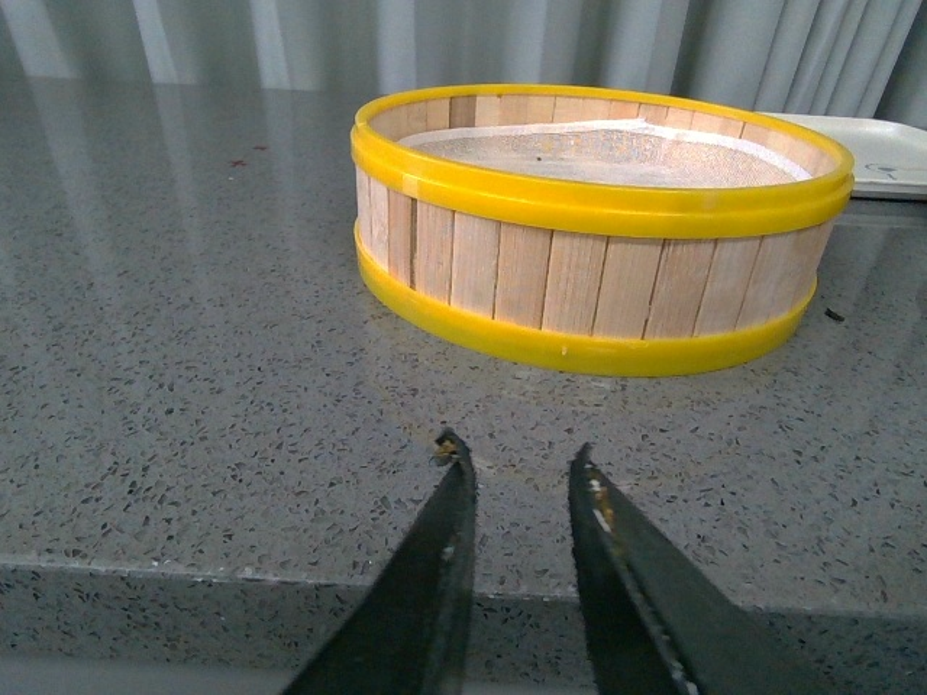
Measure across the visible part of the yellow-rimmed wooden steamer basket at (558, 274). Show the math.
Physical size ≈ 18.4 cm
Edges: (359, 204), (821, 256)
Size in pixels = √((821 - 359)² + (256 - 204)²) = 465 px
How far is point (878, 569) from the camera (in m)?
0.144
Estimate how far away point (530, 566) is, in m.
0.141
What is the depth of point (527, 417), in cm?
19.1
